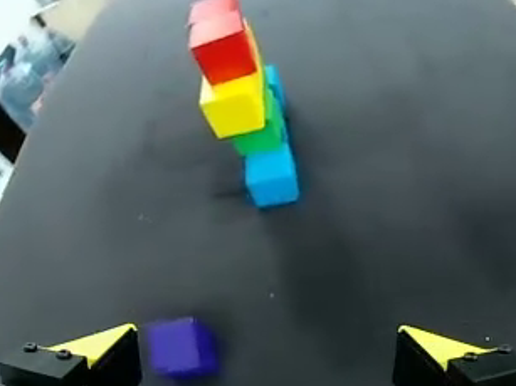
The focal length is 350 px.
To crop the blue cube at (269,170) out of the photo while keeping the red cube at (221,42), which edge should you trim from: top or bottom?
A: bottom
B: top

A

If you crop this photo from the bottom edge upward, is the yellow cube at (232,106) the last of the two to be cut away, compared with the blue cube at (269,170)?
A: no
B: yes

B

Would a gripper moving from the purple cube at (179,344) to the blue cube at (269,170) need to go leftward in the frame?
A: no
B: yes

A

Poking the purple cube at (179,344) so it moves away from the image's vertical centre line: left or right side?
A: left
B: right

B

